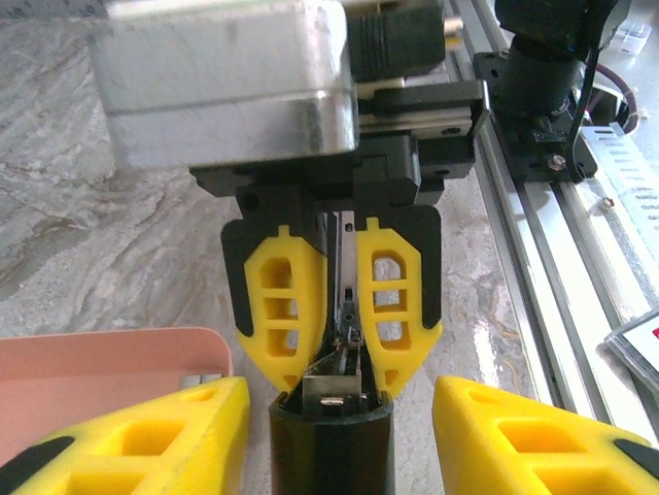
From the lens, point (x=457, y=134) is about 13.1 cm away.
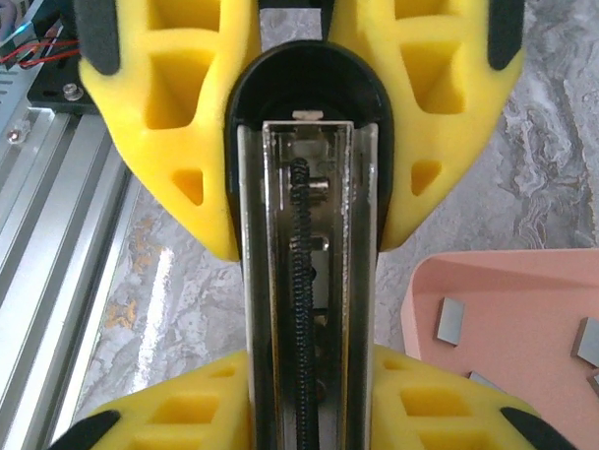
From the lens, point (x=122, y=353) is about 20.9 cm away.
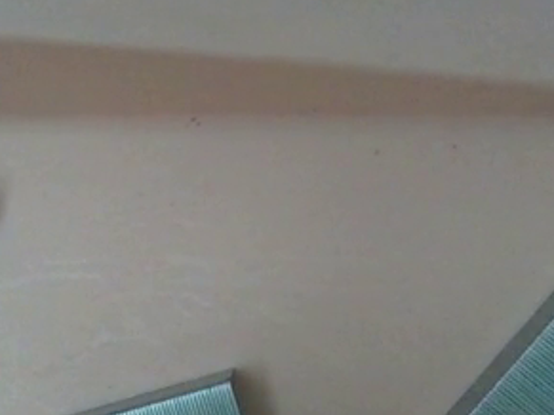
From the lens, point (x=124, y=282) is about 9.5 cm away.
